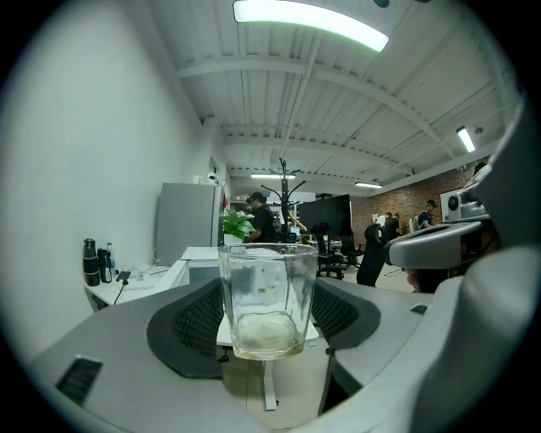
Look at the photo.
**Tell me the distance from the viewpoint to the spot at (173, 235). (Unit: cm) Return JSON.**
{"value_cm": 89.2}

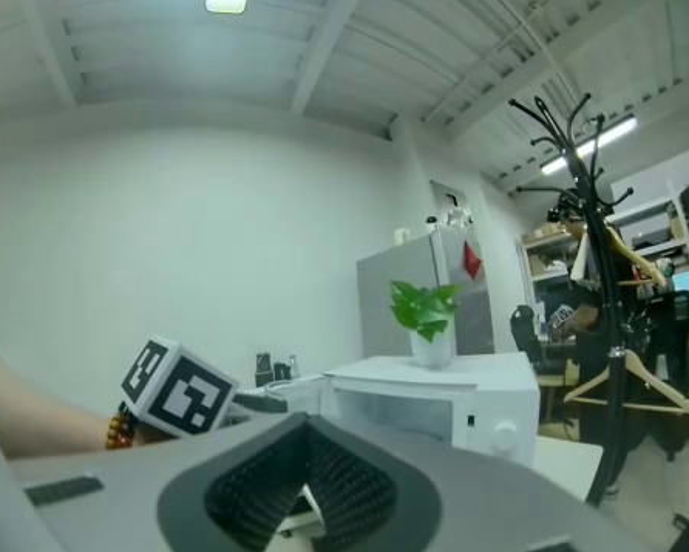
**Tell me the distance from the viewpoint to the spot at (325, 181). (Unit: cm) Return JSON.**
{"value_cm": 151.8}

